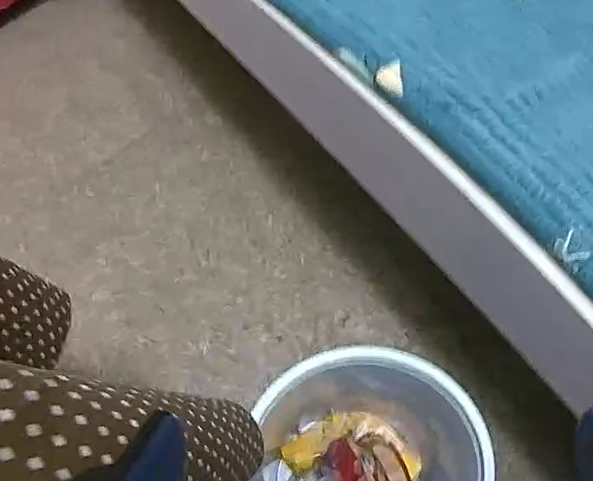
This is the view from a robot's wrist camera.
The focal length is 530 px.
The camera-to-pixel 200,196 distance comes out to 89.9 centimeters.
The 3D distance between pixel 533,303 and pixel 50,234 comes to 77.8 centimeters.
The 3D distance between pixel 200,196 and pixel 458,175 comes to 54.6 centimeters.
